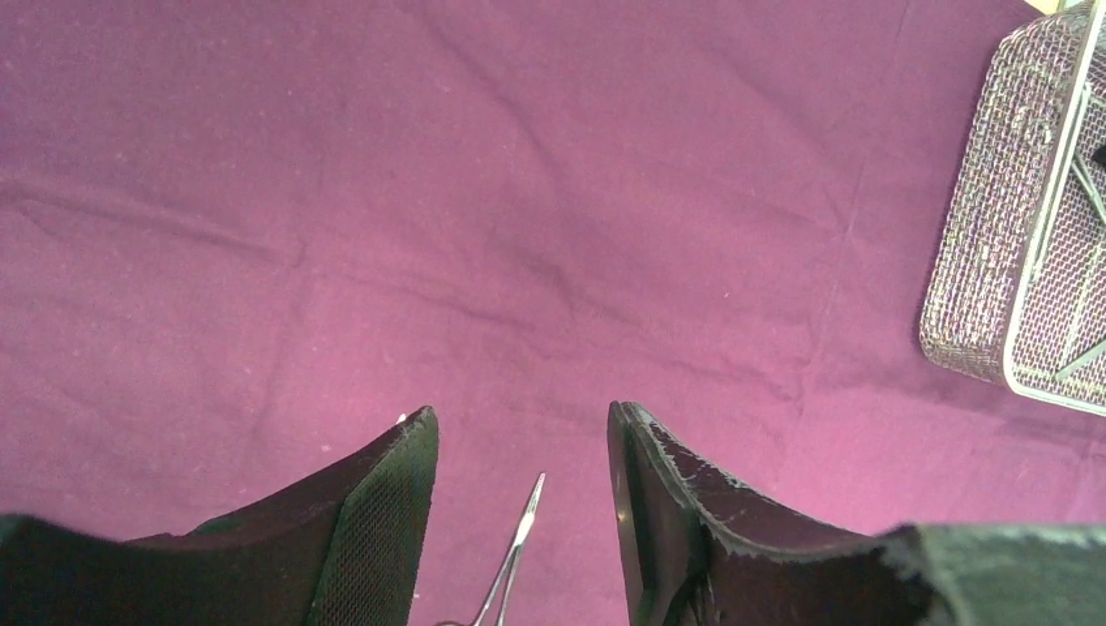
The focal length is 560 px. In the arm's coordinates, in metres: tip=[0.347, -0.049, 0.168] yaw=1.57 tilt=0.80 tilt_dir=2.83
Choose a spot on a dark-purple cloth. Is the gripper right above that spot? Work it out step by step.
Dark-purple cloth: at (509, 211)
Spot straight below the gripper: (455, 338)
Gap right in the image: about 0.028 m
Gap up in the image: about 0.066 m
Image right, in the arm's axes = (cos(yaw), sin(yaw)) = (cos(1.57), sin(1.57)) = (0.001, 1.000)
Image up, in the arm's axes = (-sin(yaw), cos(yaw)) = (-1.000, 0.001)
Move = gap right * image right + gap up * image up = 0.028 * (0.001, 1.000) + 0.066 * (-1.000, 0.001) = (-0.066, 0.028) m
New position = tip + move = (0.347, -0.049) + (-0.066, 0.028) = (0.281, -0.021) m
Length of the move = sqrt((-0.066)^2 + 0.028^2) = 0.072 m
Lined up (within 0.02 m)? 0.072 >= 0.02, so no
